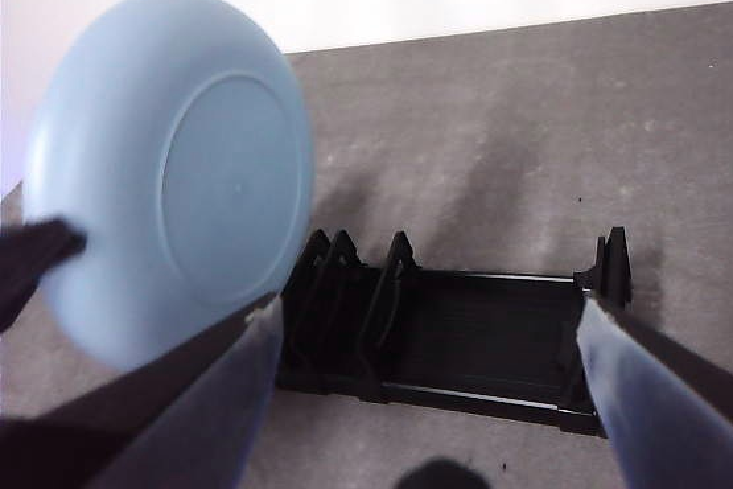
(1) What's the along-axis gap between the gripper tips and the dark rack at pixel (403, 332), in cm? Roughly is fine. Answer in a sentence.
Solution: Along the gripper's pointing direction, the dark rack lies ahead of the fingertips by 30 cm.
(2) which way to nudge the arm for the plate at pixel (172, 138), left or right
Answer in a sentence.
Solution: To bring the tool in line with the plate, nudge it left.
(3) What is the forward (approach-axis) distance from the jaw tips to the plate, in cm? Roughly is fine. Answer in a sentence.
Solution: Depth-wise, along the approach, the plate lies in front of the fingers by 18 cm.
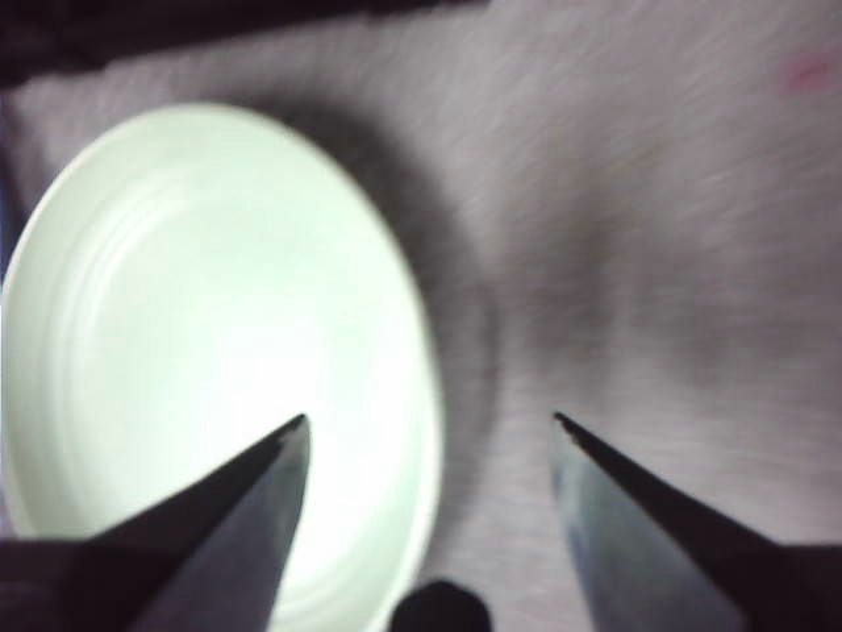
(4) What's the along-axis gap between the gripper tips and the plate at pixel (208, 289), in cm? Roughly is fine. Answer in a sentence.
Solution: Along the gripper's pointing direction, the plate lies ahead of the fingertips by 11 cm.
(5) which way to nudge the arm for the plate, left or right
Answer in a sentence.
Solution: To bring the tool in line with the plate, nudge it left.
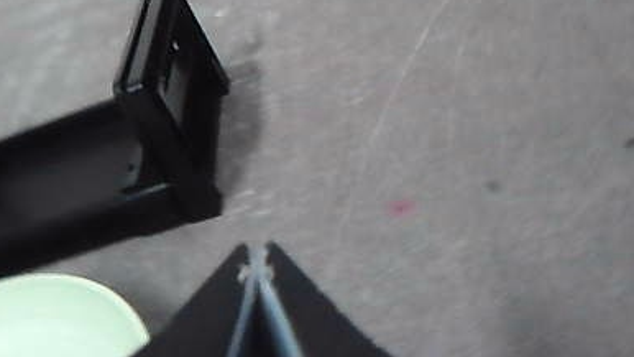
(6) What's the along-axis gap between the gripper tips and the green plate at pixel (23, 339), in cm? Roughly is fine. Answer in a sentence.
Solution: Along the gripper's pointing direction, the green plate lies ahead of the fingertips by 16 cm.
(7) which way to nudge the arm for the green plate, left or right
Answer in a sentence.
Solution: To bring the tool in line with the green plate, nudge it left.
